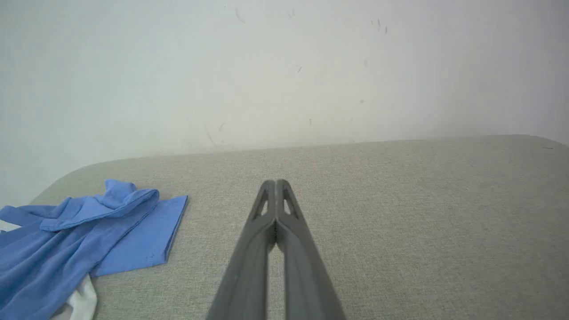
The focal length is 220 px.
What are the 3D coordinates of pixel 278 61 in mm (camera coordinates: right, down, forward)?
(-6, -203, 467)

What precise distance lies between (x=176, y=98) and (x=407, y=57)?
53.3 centimetres

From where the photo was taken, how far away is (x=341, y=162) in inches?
14.59

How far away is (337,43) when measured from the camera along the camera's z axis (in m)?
0.45

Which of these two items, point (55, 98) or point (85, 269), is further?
point (55, 98)

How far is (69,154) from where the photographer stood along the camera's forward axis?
583 millimetres

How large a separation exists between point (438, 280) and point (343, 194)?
134 mm

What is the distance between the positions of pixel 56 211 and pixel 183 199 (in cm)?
15.8

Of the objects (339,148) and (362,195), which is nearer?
(362,195)

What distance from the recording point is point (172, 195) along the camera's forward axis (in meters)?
0.32

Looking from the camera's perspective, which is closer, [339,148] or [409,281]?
[409,281]

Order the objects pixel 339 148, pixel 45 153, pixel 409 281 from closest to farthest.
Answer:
pixel 409 281, pixel 339 148, pixel 45 153

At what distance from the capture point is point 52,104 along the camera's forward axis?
49.7 centimetres

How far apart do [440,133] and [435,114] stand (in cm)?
6.9

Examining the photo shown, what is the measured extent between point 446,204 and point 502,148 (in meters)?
0.26

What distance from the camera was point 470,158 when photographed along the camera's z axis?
36.5 cm

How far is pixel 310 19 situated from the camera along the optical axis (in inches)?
16.68

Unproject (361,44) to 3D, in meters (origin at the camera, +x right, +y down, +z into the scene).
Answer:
(0.169, -0.234, 0.453)

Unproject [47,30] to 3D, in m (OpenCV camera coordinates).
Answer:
(-0.474, -0.255, 0.408)

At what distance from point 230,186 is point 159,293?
157mm

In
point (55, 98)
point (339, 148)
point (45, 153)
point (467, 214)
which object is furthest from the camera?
point (45, 153)

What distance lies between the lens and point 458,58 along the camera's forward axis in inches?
18.73

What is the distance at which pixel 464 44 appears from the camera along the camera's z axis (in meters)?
0.46
